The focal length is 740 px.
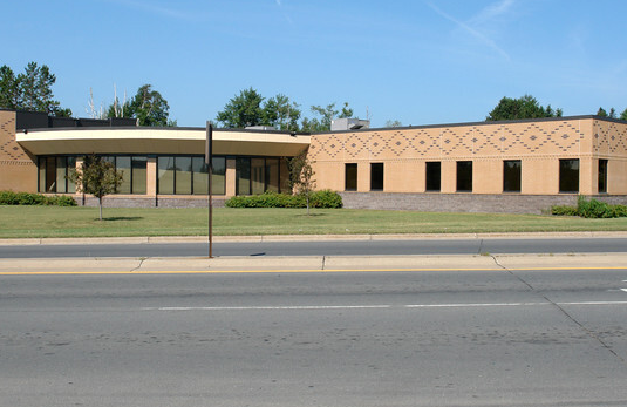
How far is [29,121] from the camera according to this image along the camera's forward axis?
4429cm

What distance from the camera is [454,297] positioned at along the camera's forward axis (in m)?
11.2

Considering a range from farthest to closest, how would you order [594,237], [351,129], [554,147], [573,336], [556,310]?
[351,129]
[554,147]
[594,237]
[556,310]
[573,336]

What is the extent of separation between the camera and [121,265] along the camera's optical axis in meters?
14.9

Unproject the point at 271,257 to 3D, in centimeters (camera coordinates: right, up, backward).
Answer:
(-89, -112, -1540)

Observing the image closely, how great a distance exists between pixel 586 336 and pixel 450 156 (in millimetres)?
29747

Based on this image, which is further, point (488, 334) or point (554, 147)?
point (554, 147)

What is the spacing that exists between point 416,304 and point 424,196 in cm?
2855

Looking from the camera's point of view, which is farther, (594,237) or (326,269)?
(594,237)

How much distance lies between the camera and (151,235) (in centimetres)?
2139

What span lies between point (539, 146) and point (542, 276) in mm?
22844

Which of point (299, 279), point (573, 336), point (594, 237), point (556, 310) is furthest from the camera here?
point (594, 237)

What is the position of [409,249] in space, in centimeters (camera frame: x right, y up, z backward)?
(229, -109, -1791)

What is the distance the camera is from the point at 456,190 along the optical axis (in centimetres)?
3782

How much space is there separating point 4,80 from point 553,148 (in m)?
62.0

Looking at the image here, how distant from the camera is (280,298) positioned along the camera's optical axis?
11.2 meters

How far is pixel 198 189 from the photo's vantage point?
43.4 m

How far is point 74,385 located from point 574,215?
97.4 ft

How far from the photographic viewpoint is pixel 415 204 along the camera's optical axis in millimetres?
38990

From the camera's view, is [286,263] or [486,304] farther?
[286,263]

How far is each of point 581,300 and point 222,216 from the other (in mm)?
23112

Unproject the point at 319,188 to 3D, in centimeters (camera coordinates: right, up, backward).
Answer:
(32, 91, -4368)

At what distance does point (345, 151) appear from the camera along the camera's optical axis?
42387mm
